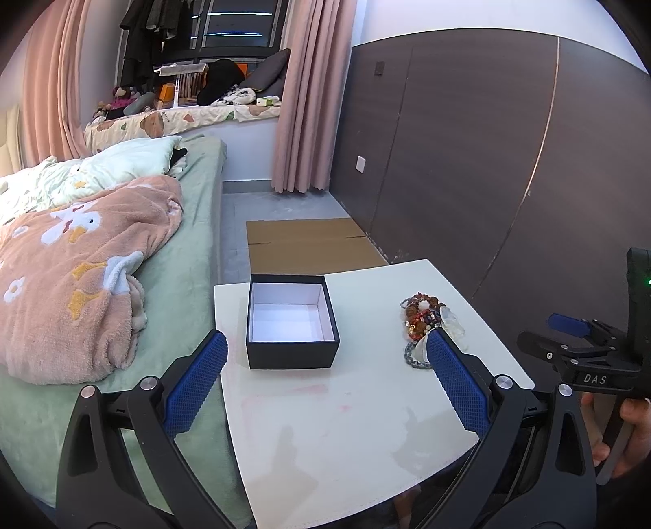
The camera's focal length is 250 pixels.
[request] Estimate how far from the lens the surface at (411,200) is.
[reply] 1083 mm.
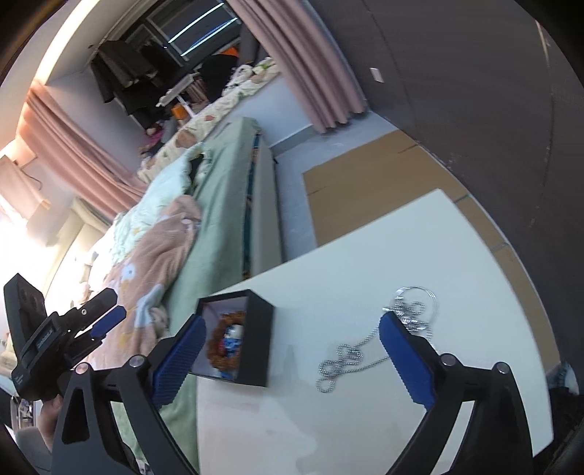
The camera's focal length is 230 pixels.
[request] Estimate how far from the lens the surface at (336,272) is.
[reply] 293 mm.
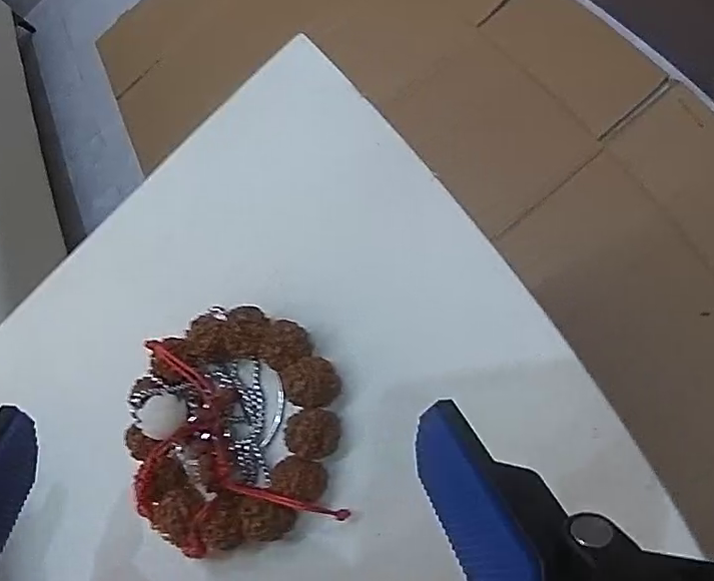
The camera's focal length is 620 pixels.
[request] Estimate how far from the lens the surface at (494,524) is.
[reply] 90 mm.
